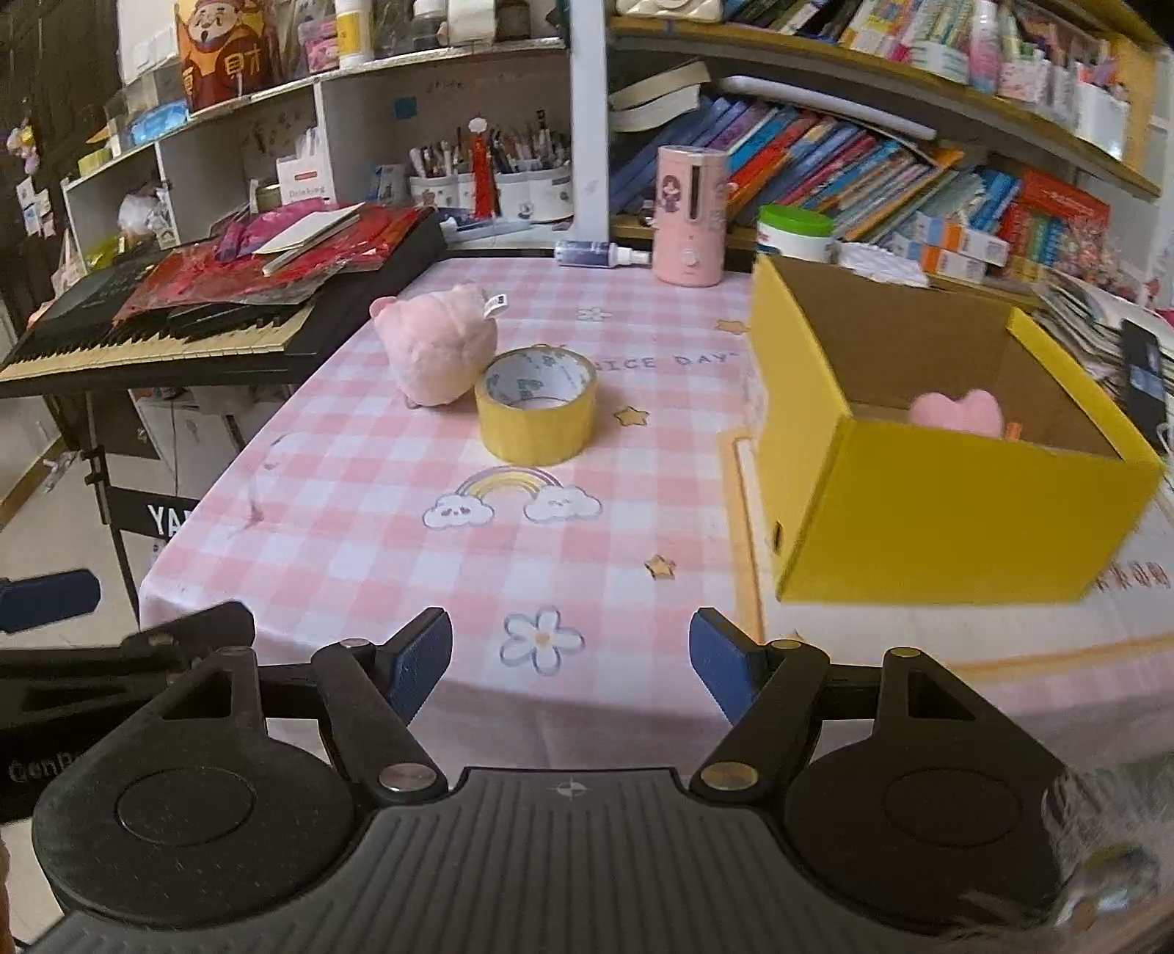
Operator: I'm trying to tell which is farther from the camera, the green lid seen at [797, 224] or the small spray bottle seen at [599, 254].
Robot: The small spray bottle.
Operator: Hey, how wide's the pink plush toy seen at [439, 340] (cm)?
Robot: Approximately 7.7 cm.
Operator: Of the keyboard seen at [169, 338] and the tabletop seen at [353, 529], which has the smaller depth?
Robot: The tabletop, I think.
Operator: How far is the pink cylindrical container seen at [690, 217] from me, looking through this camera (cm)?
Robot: Its depth is about 55.2 cm.
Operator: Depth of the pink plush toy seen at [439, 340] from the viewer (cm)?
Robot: That's 34.0 cm.
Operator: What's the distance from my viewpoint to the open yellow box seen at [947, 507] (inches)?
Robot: It's about 8.4 in away.
